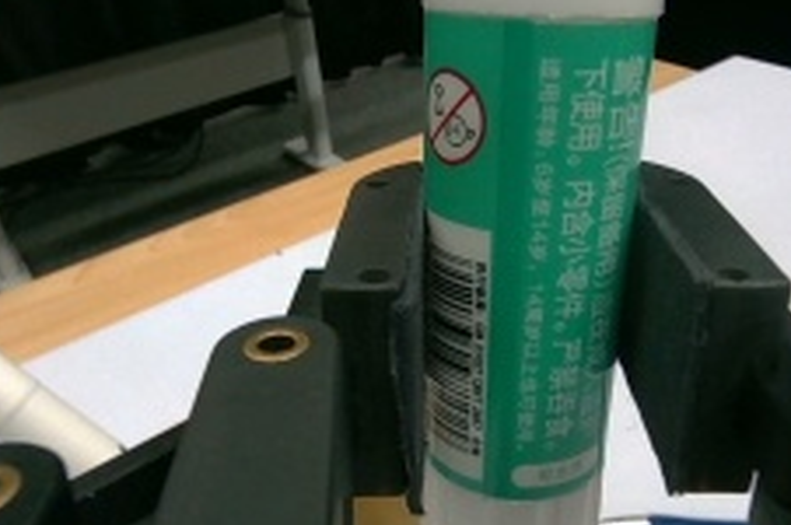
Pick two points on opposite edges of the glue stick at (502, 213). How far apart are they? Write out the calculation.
Real size ≈ 2.1 cm
Edges: (428, 213), (628, 213)
Apparent size = 628 − 428 = 200 px
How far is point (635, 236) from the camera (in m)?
0.084
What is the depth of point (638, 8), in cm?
7.0
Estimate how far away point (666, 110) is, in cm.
50.1
